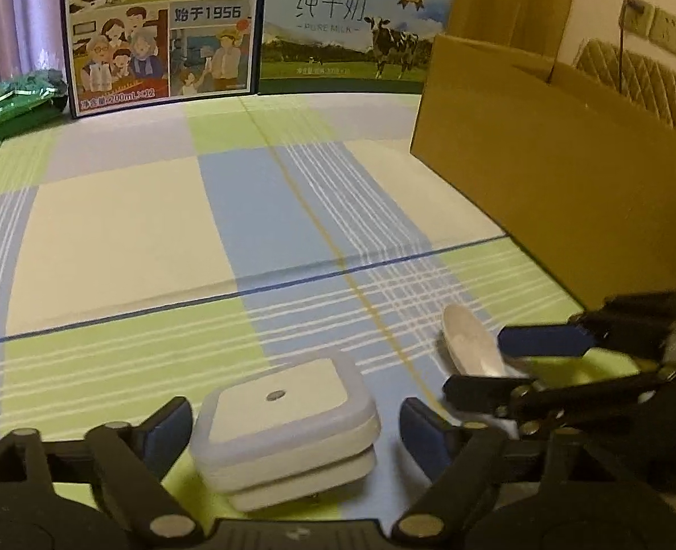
Q1. Please report how much more distance separates the camera from the spot at (281, 5) than from the spot at (191, 494).
A1. 10.6 inches.

Q2. The spot at (196, 104) is how far from the camera?
A2. 17.7 inches.

Q3. Please compute the straight-line distance between the spot at (37, 375) and the spot at (363, 263).
A3. 8.3 inches.

Q4. Tell me the distance from the viewpoint to the spot at (37, 375).
A4. 6.9 inches.

Q5. What is the direct line distance between the spot at (191, 494) and the spot at (281, 5)?
A5. 19.2 inches.

